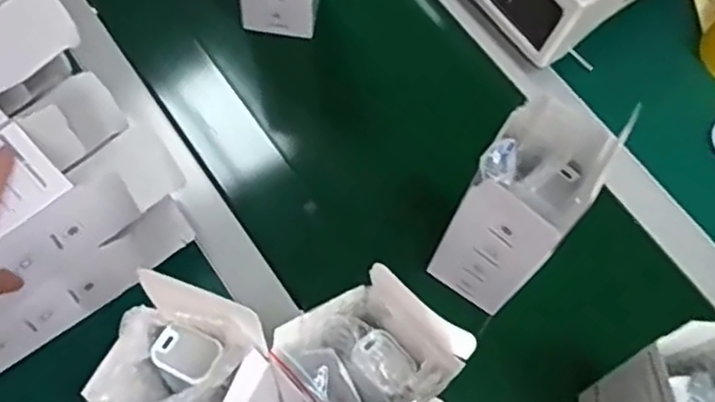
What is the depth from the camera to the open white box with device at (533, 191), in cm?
52.2
